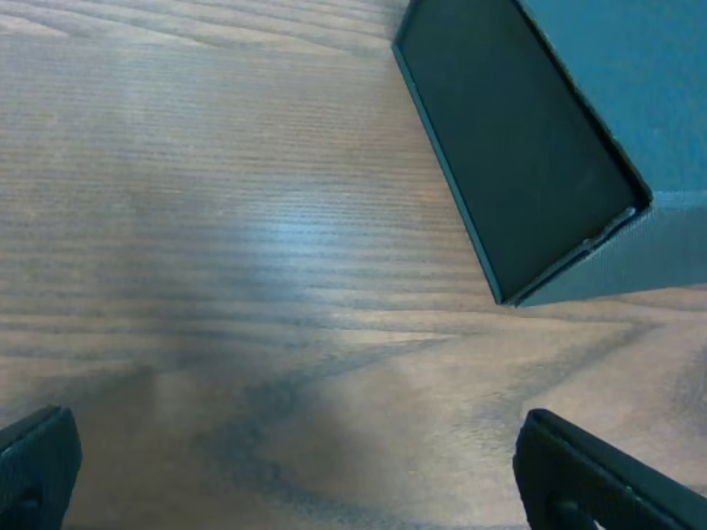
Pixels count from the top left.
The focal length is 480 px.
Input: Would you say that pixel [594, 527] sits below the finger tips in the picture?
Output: Yes
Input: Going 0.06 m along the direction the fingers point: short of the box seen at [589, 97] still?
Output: Yes
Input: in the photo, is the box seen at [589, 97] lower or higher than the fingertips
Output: Higher
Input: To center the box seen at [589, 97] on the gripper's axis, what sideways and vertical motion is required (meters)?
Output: 0.105 m to the right; 0.052 m up
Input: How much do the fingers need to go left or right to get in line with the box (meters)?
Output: 0.105 m to the right
